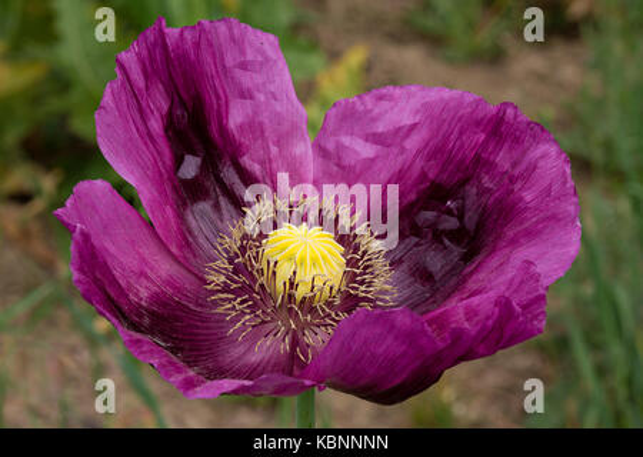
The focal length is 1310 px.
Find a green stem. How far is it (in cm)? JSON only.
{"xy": [305, 410], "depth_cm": 23.7}
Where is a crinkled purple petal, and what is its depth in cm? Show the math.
Position in the image: (456, 189)
Edges: (333, 106), (570, 263)
Apparent span = √((570 − 333)² + (263 − 106)²) = 284 px
True span ≈ 5.9 cm
Depth = focal length × true span ÷ apparent span = 1310 × 5.9 ÷ 284 = 27.2 cm
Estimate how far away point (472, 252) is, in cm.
26.9
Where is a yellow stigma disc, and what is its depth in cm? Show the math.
Position in the image: (303, 260)
Edges: (263, 242), (340, 277)
Apparent span = √((340 − 263)² + (277 − 242)²) = 85 px
True span ≈ 1.7 cm
Depth = focal length × true span ÷ apparent span = 1310 × 1.7 ÷ 85 = 26.2 cm
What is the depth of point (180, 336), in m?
0.255
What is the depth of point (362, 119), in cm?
27.5
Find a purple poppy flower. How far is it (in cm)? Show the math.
Position in the image: (270, 280)
Edges: (73, 194), (570, 259)
Apparent span = √((570 − 73)² + (259 − 194)²) = 501 px
True span ≈ 10.2 cm
Depth = focal length × true span ÷ apparent span = 1310 × 10.2 ÷ 501 = 26.7 cm
